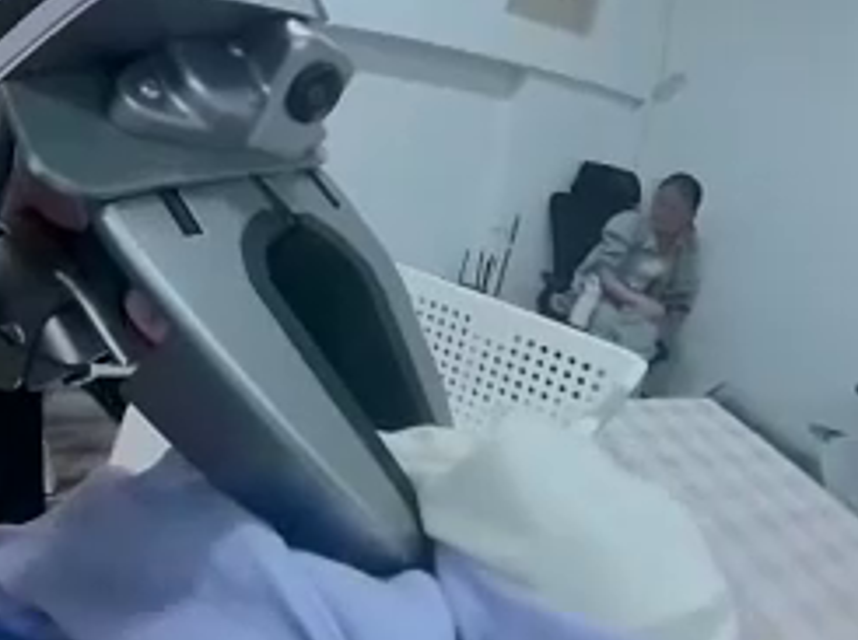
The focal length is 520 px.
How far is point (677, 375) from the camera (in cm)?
200.6
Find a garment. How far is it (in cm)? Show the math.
Position in the image: (632, 253)
Endpoints: (589, 255), (693, 306)
Size in the image = √((693 - 589)² + (306 - 255)²) = 116 px
Physical size ≈ 42.2 cm
Distance = focal length × physical size / size in the image = 520 × 42.2 / 116 = 189.2 cm
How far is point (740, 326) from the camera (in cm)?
174.2
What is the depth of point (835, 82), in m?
1.29
